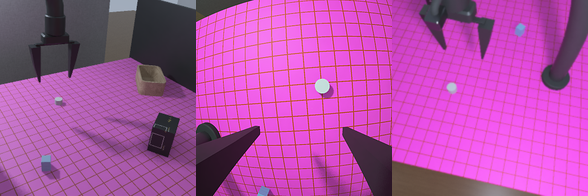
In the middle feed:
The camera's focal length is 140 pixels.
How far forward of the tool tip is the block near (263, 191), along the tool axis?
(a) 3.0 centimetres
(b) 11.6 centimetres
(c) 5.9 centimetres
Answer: (b) 11.6 centimetres
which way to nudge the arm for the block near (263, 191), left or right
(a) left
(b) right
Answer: (a) left
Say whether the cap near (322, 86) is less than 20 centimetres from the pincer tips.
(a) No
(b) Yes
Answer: (b) Yes
